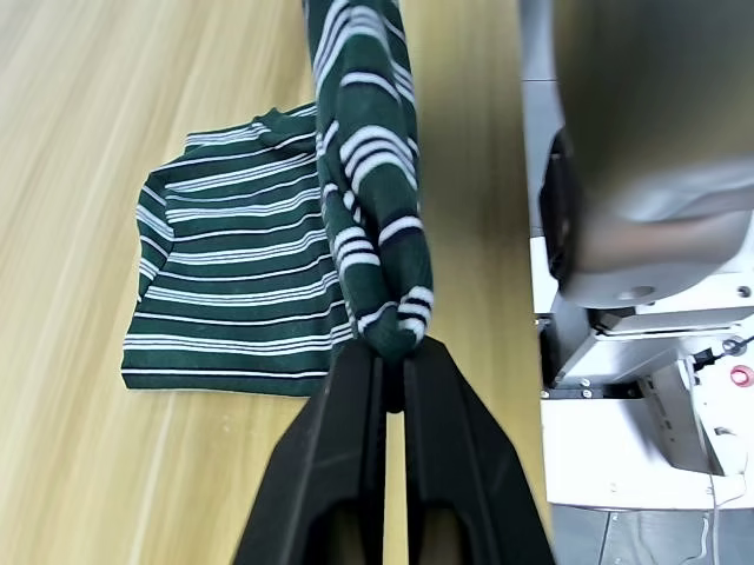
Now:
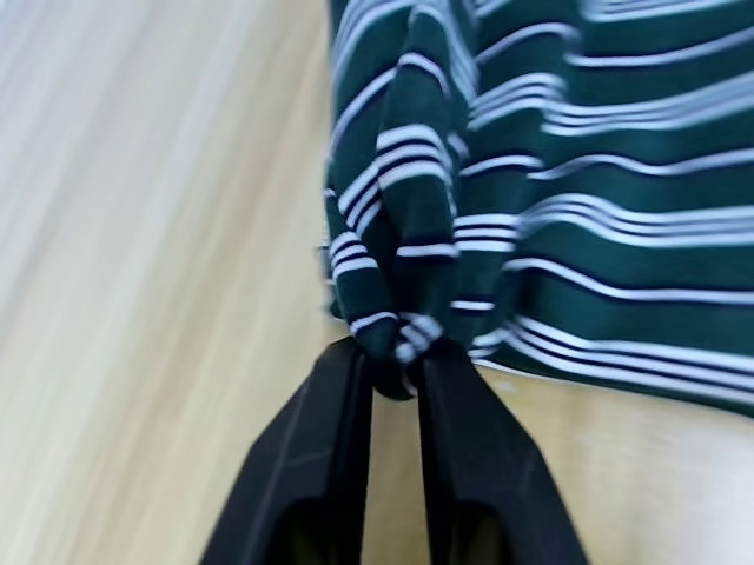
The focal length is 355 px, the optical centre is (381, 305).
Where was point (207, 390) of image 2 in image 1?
[81, 449]
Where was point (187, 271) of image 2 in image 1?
[61, 373]
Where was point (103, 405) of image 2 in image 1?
[12, 476]
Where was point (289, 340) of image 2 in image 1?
[129, 406]
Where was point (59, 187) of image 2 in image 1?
out of view
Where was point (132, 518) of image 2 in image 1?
[43, 541]
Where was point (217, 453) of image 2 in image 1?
[91, 485]
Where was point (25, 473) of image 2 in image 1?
out of view
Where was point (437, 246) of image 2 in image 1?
moved
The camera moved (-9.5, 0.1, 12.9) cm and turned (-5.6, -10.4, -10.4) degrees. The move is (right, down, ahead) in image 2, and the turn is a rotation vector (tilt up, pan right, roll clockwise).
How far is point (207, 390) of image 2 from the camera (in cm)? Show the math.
Match in image 1: (81, 449)
Lens distortion: small
Corrected for the turn = (81, 449) rotated by (5.6, 10.4, 10.4) degrees = (169, 353)
Disparity in x = 169 − 207 = -38 px
Pixels from centre = 169 − 381 = -212 px
Depth = (focal length × move right − pixels from centre × move ahead) ÷ disparity = (355 × (-9.5) − (-212) × 12.9) ÷ (-38) = (-3372.5 − (-2734.8)) ÷ (-38) = -637.7 ÷ (-38) = 16.8 cm
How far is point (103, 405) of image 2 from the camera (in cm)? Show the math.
Match in image 1: (12, 476)
Lens distortion: too large to triangulate
Estimated depth ≈ 18.0 cm
